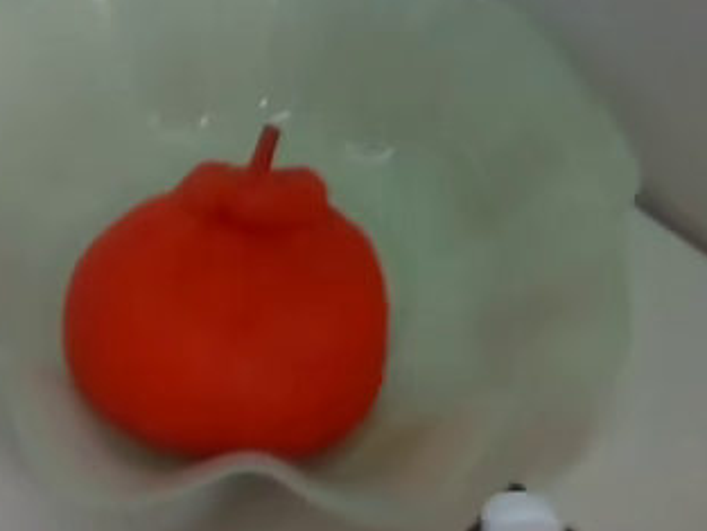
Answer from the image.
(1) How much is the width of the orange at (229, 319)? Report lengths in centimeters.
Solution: Somewhere near 8.3 centimeters.
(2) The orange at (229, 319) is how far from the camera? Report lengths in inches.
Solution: 13.6 inches.
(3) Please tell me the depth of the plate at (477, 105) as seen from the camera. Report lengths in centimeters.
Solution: Roughly 44.6 centimeters.
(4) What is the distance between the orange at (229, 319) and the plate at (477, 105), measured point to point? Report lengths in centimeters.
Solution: 13.3 centimeters
